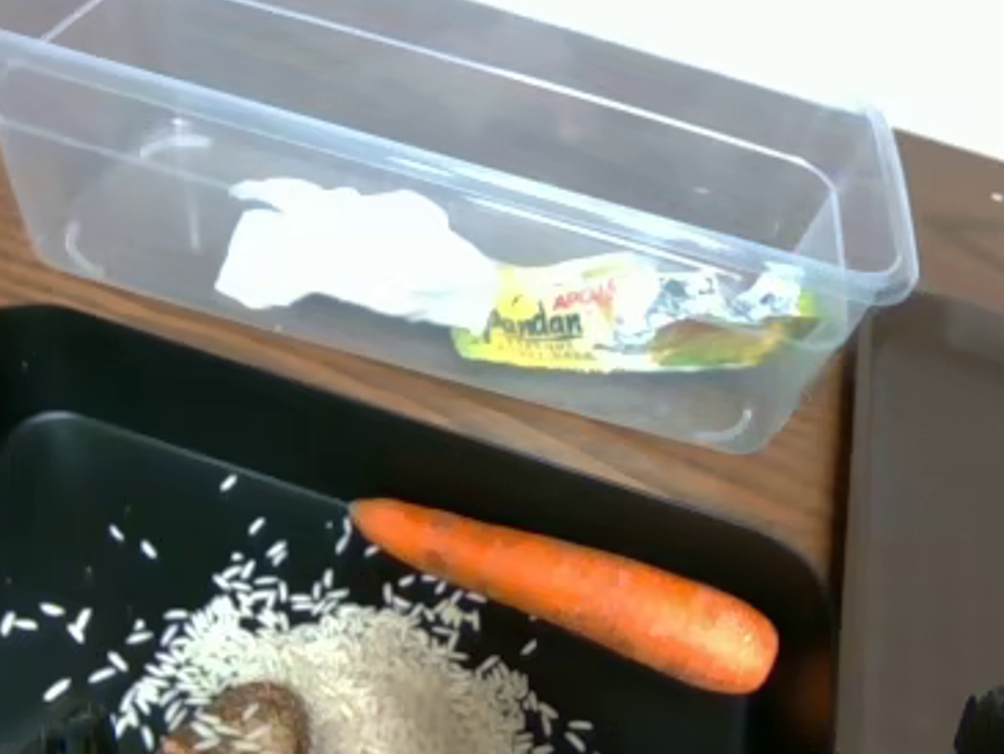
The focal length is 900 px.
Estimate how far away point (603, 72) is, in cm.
36.9
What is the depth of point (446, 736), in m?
0.243
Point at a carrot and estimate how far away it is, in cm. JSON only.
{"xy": [661, 617], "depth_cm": 26.4}
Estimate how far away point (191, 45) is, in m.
0.382
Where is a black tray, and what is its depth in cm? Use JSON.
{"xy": [61, 425], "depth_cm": 29.4}
